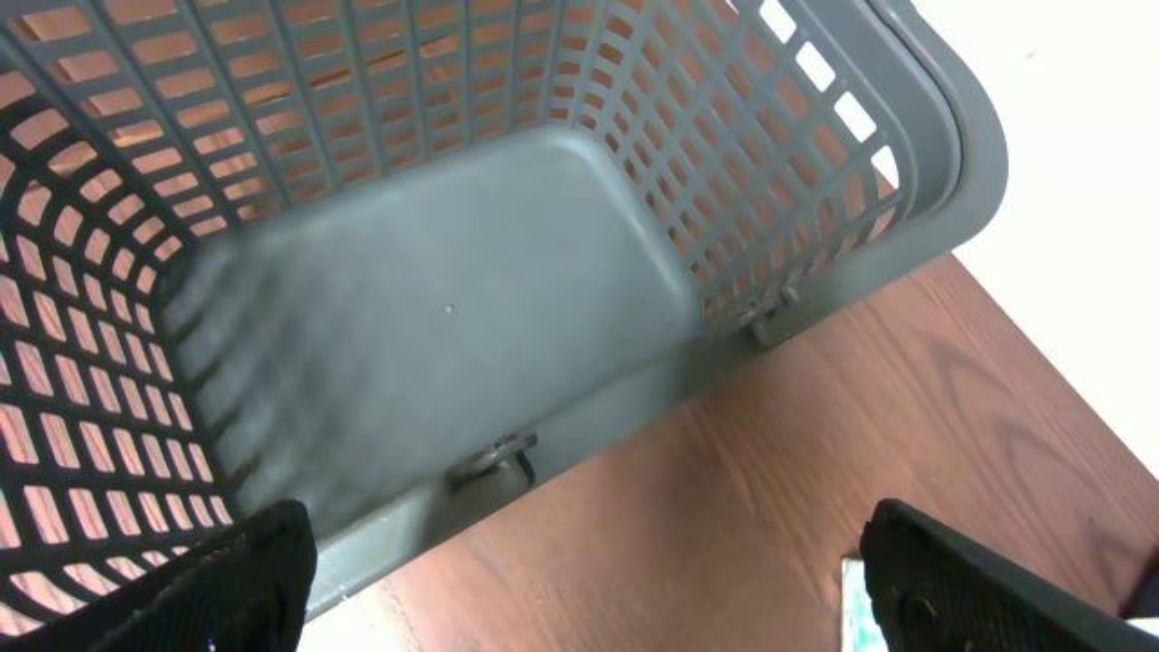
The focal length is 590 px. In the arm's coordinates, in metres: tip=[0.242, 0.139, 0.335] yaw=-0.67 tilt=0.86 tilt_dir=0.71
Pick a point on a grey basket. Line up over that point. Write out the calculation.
Grey basket: at (545, 272)
Spot straight below the gripper: (473, 557)
Error right in the picture ~ 0.039 m
Error up in the picture ~ 0.213 m
Picture right, in the arm's axes = (cos(yaw), sin(yaw)) = (cos(-0.67), sin(-0.67)) = (0.784, -0.621)
Picture up, in the arm's axes = (-sin(yaw), cos(yaw)) = (0.621, 0.784)
Move = error right * picture right + error up * picture up = 0.039 * (0.784, -0.621) + 0.213 * (0.621, 0.784) = (0.163, 0.143) m
Goal = tip + move = (0.242, 0.139) + (0.163, 0.143) = (0.405, 0.282) m
Distance to move = sqrt(0.163**2 + 0.143**2) = 0.217 m
Lined up already (within 0.02 m)? 0.217 >= 0.02, so no
